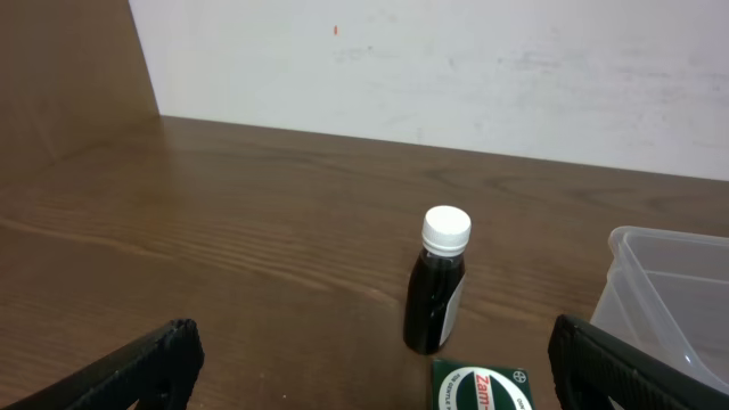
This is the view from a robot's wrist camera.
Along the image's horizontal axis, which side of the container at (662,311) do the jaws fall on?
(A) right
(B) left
B

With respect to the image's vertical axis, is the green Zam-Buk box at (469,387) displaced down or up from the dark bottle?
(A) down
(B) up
A

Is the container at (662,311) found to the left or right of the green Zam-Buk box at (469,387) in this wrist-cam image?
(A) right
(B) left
A

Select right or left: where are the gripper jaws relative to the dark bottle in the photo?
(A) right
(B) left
B

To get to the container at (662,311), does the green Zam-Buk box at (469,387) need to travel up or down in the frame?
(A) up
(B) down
A

